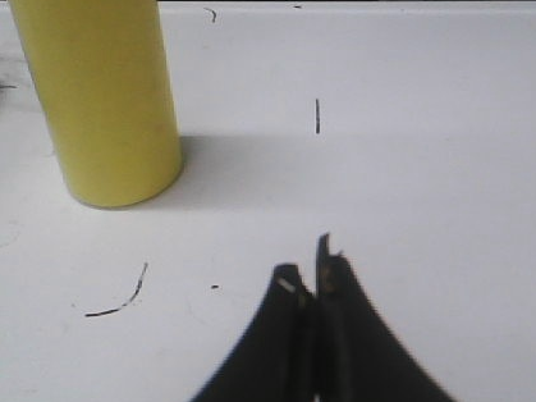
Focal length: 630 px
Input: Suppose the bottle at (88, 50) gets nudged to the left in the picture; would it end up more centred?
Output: no
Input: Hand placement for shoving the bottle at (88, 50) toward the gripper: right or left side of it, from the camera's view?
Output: left
